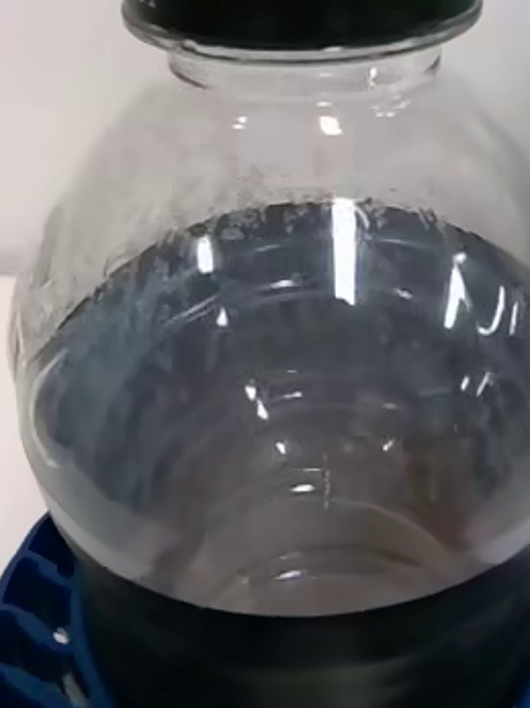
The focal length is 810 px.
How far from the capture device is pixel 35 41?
0.31 m

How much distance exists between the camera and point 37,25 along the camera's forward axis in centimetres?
30.4

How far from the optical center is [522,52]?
309 millimetres

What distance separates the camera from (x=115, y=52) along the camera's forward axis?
311 millimetres

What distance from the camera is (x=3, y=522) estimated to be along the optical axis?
0.28 metres

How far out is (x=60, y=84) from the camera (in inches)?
12.62

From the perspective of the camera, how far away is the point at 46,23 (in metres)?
0.30

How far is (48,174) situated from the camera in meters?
0.35
